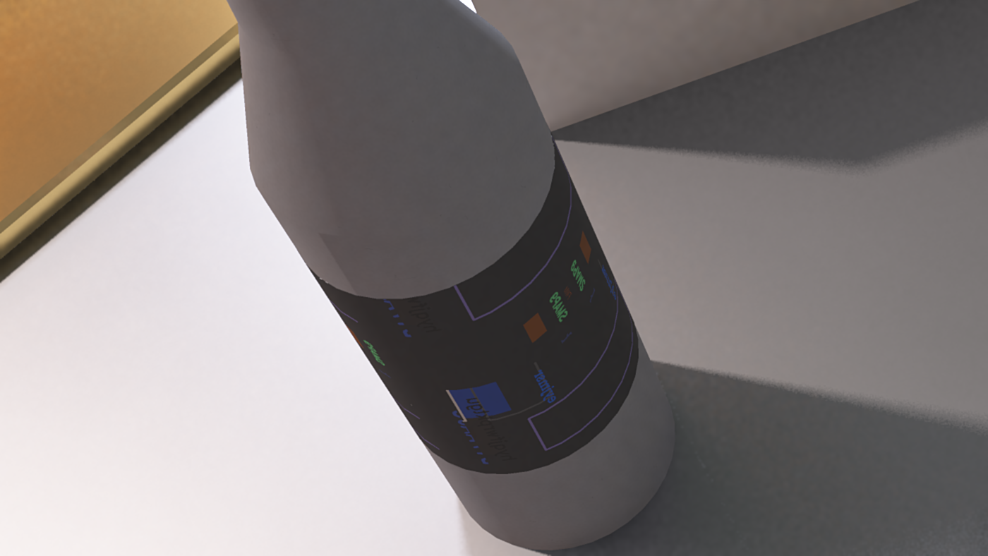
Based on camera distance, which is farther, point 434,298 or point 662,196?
point 662,196

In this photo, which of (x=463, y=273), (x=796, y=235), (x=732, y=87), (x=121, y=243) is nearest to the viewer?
(x=463, y=273)

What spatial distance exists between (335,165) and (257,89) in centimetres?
2.1

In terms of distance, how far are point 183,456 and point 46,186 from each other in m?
0.112

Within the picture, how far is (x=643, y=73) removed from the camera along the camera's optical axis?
0.560 meters

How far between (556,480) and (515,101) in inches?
4.43

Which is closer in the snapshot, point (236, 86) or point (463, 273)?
point (463, 273)

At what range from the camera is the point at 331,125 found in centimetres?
37.1

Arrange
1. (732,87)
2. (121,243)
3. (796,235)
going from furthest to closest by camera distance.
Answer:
(121,243) → (732,87) → (796,235)

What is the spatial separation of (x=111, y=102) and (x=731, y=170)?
202 millimetres

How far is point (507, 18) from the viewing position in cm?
53.3

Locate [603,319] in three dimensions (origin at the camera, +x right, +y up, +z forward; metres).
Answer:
(0.025, -0.010, 0.443)

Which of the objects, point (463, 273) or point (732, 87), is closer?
point (463, 273)

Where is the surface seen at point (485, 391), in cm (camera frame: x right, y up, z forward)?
(-0.2, -2.5, 43.1)

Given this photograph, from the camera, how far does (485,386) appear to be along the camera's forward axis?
430 mm

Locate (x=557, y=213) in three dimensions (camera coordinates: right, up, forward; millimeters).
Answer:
(13, 14, 412)

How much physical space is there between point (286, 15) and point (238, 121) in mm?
261

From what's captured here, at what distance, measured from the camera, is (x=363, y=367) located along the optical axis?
21.36 inches

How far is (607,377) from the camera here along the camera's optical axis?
452 mm

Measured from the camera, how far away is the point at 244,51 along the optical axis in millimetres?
374

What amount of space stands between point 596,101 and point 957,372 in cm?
13.8

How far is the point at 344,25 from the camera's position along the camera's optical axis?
359mm

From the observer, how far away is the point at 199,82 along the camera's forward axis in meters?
0.620
